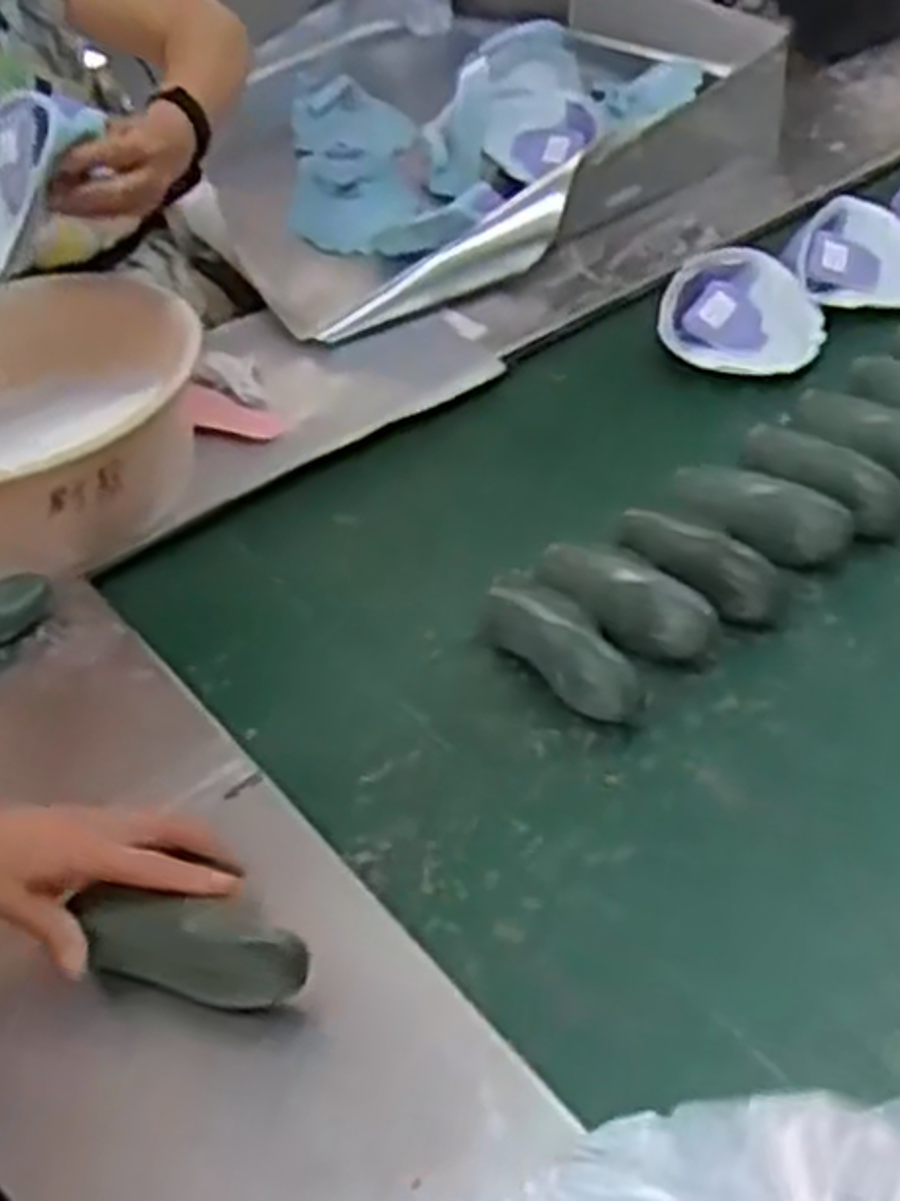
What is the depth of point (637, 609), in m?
0.963
